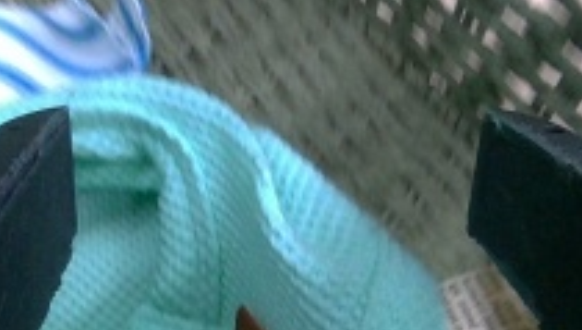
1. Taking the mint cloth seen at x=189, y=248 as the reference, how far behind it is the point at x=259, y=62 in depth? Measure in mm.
44 mm.
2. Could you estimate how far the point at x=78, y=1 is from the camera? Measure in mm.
167 mm.
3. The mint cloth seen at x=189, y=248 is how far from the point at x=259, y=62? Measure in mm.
66 mm.
